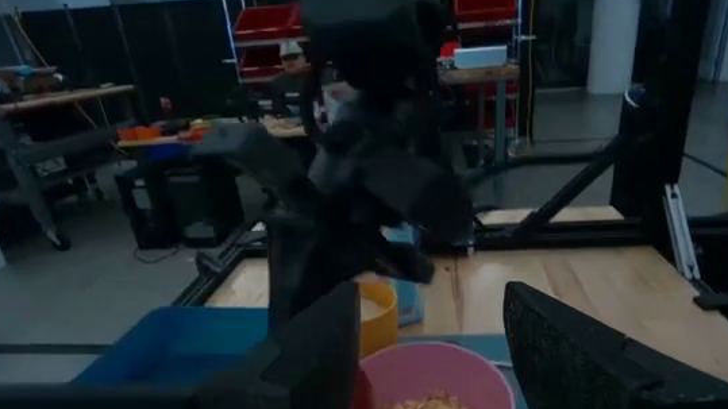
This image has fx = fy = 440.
claw alignment to the bowl @ (x=411, y=369) (inches; count right and down as positive) ... +0.0, +8.7
tool tip to the bowl @ (x=411, y=369) along axis (inches) ... 10.3
